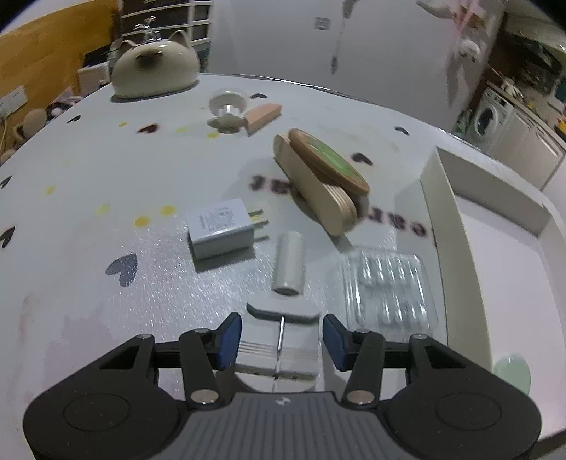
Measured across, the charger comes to 39 mm.
